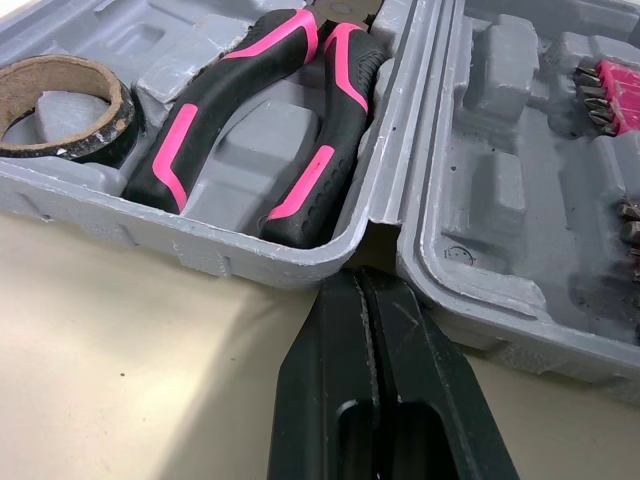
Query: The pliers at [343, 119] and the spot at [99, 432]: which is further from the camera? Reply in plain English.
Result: The pliers at [343, 119] is more distant.
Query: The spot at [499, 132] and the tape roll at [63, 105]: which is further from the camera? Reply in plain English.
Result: The spot at [499, 132] is more distant.
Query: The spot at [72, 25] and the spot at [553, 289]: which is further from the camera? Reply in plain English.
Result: The spot at [72, 25] is more distant.
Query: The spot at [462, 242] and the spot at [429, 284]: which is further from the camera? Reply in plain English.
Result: The spot at [462, 242] is more distant.
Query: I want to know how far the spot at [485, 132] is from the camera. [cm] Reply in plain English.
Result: Close to 13.6cm.
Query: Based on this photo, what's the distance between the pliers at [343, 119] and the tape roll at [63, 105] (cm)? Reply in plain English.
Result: Straight line: 7.9cm.
